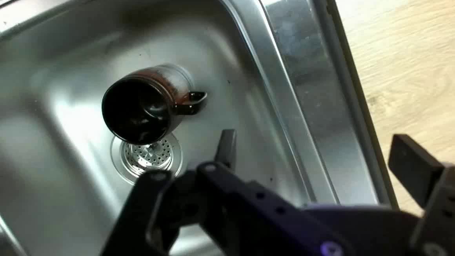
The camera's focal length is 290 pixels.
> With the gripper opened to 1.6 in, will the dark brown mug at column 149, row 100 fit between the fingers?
No.
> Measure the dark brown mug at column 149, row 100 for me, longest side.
Probably 5.5 in.
